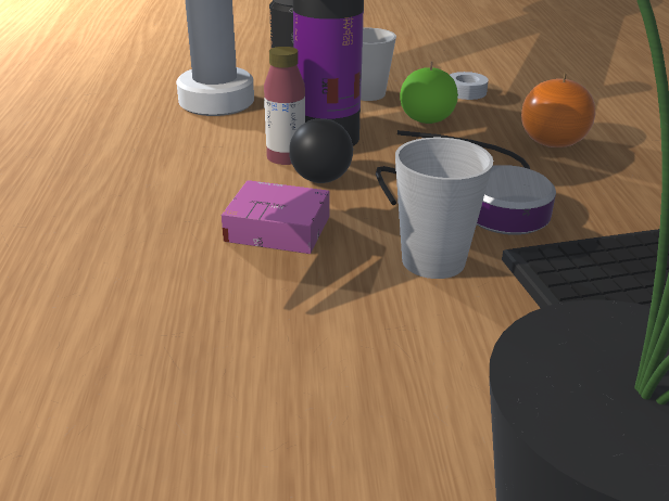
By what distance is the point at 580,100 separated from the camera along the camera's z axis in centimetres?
81.8

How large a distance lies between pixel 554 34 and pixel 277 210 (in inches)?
30.87

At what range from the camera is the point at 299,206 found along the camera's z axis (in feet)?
2.23

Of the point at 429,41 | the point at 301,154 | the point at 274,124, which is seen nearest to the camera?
the point at 301,154

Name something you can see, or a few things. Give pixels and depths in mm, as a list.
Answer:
- can [516, 201]: 682 mm
- bottle [282, 103]: 781 mm
- cup [439, 203]: 586 mm
- box [276, 216]: 664 mm

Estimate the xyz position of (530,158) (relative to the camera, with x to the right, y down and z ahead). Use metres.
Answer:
(0.221, -0.104, 0.839)

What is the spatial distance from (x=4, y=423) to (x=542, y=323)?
1.150ft

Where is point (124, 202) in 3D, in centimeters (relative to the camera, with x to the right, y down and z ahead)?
(-21.1, -4.9, 74.4)

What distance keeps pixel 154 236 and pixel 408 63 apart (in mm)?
574

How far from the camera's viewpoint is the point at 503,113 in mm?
952

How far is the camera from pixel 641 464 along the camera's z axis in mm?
305

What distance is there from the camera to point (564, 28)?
1275mm

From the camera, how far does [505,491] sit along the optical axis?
0.36 metres

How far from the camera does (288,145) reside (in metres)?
0.81

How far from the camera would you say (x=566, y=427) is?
0.32 metres

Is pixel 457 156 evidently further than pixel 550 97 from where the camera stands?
No

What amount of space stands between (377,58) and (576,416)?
697 millimetres
